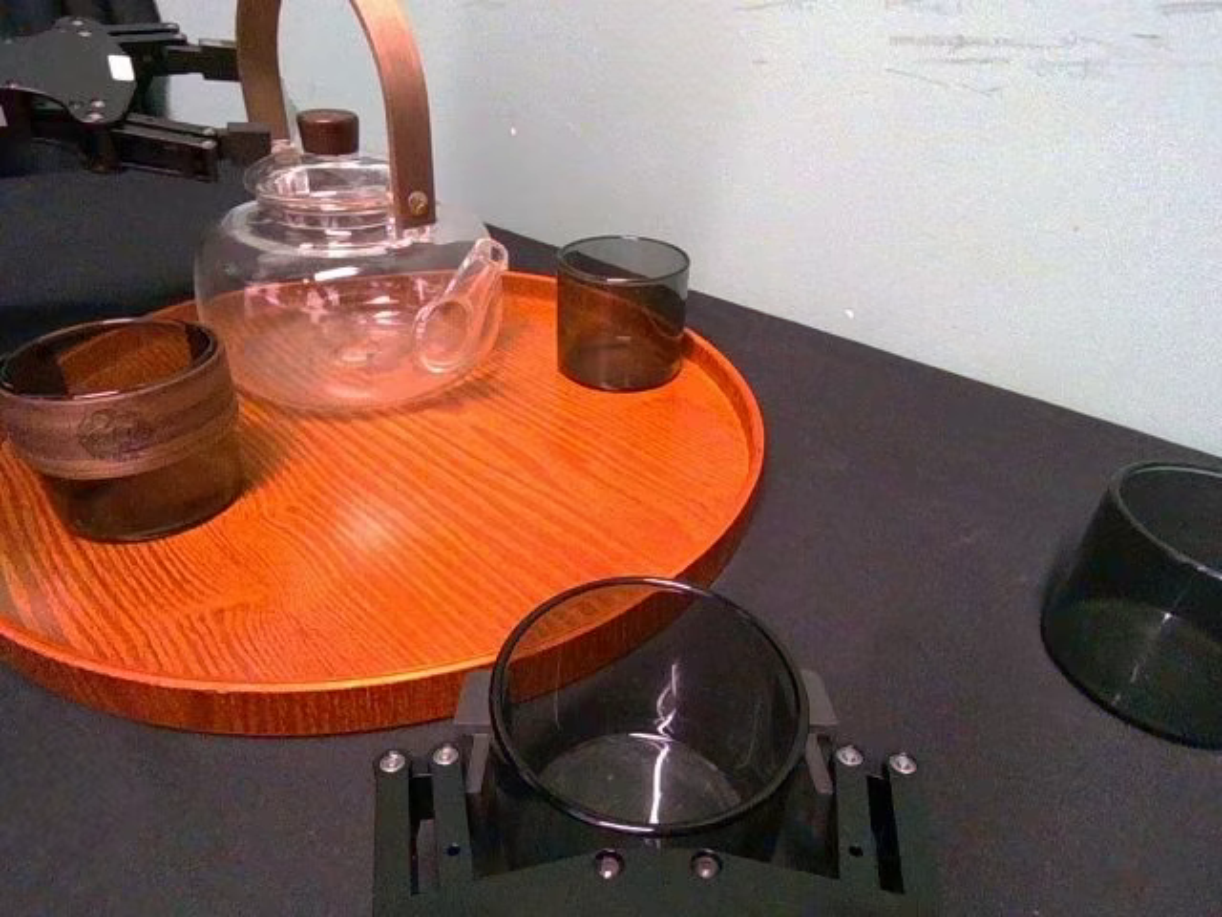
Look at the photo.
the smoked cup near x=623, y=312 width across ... 6.4 cm
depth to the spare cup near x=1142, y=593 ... 21.2 cm
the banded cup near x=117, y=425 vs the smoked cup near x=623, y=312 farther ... the smoked cup
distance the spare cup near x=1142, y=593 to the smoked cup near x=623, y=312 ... 23.4 cm
